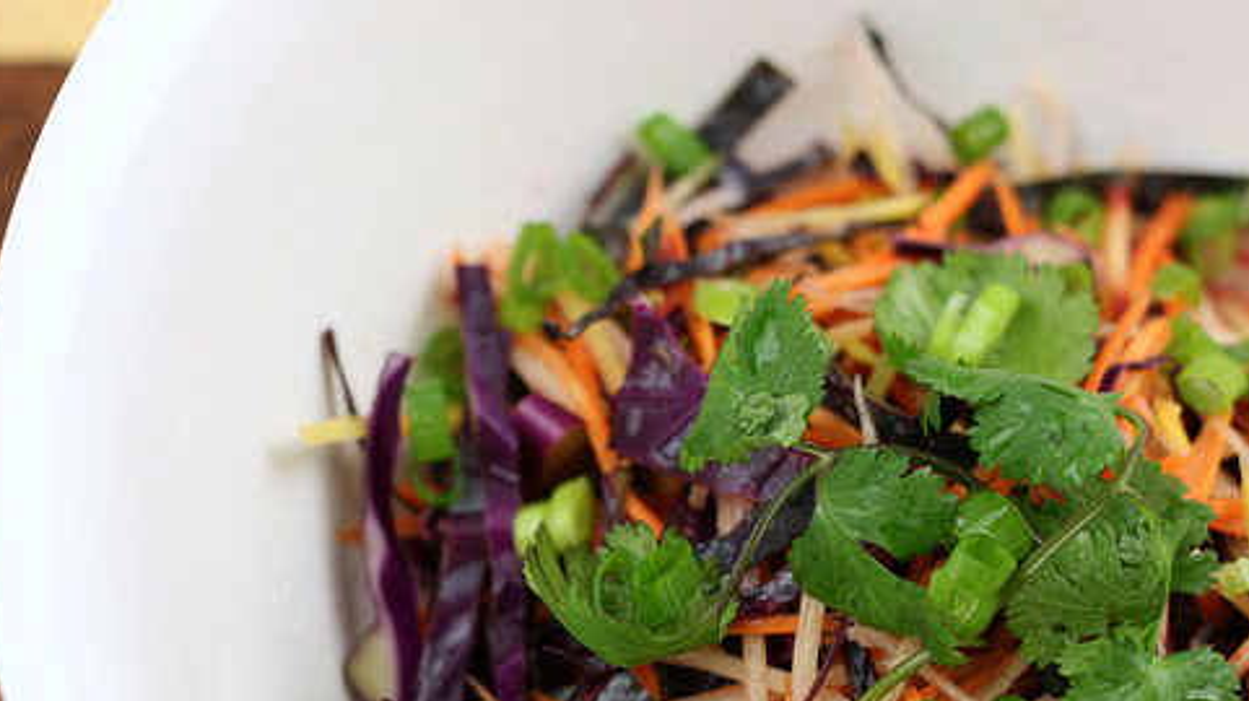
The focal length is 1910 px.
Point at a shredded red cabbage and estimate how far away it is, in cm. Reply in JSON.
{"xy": [497, 489], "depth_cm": 26.5}
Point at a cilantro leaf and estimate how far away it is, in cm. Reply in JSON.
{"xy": [629, 593], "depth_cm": 24.0}
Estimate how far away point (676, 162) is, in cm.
28.4
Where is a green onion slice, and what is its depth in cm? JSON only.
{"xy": [432, 440], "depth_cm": 26.6}
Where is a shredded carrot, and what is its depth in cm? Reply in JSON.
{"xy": [577, 393], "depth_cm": 26.7}
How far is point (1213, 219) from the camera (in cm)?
28.9
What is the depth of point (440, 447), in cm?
26.7
